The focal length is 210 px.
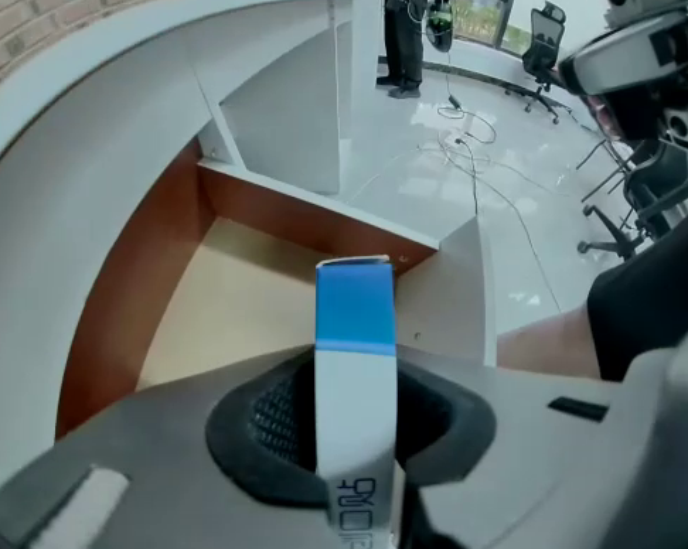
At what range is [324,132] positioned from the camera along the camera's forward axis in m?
0.642

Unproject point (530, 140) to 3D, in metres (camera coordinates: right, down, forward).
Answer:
(1.440, -0.958, 1.124)

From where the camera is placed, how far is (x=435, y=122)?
1140 millimetres

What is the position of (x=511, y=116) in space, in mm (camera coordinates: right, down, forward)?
(1474, -1299, 1253)

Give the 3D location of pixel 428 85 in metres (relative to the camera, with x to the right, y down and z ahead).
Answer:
(0.773, -1.658, 1.393)

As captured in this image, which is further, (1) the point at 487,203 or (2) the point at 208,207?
(1) the point at 487,203

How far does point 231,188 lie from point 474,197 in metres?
1.069

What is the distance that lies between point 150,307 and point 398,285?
305mm

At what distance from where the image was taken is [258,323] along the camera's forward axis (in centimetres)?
24.4

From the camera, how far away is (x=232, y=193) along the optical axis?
0.689 feet

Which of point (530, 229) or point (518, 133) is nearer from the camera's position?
point (530, 229)

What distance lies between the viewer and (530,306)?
2.320 feet

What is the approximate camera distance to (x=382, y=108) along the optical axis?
1190 mm

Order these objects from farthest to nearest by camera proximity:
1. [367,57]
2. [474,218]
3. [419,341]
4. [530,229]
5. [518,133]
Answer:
[518,133]
[367,57]
[530,229]
[419,341]
[474,218]

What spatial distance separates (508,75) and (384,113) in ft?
6.453

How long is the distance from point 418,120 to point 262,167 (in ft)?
3.450

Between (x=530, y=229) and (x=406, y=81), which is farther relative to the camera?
(x=406, y=81)

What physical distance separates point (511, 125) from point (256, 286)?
6.860ft

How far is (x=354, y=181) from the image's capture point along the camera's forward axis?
943mm

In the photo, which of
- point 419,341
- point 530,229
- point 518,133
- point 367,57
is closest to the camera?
point 419,341

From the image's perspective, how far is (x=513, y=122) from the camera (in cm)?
121.6

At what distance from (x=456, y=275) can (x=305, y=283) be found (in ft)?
0.579

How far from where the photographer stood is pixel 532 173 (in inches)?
38.50
